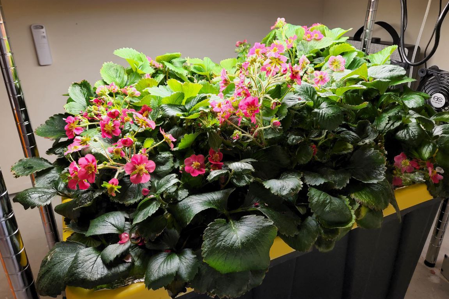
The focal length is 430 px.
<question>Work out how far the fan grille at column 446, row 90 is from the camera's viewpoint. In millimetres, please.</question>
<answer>918 mm</answer>
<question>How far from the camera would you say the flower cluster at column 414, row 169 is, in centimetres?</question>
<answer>69.5 cm</answer>
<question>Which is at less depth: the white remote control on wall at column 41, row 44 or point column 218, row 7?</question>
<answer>the white remote control on wall at column 41, row 44</answer>
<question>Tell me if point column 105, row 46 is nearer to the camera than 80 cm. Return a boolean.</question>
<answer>false</answer>
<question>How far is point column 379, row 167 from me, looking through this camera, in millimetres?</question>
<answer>606 mm</answer>
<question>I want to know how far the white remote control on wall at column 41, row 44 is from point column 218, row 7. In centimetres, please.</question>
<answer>59.1 cm</answer>
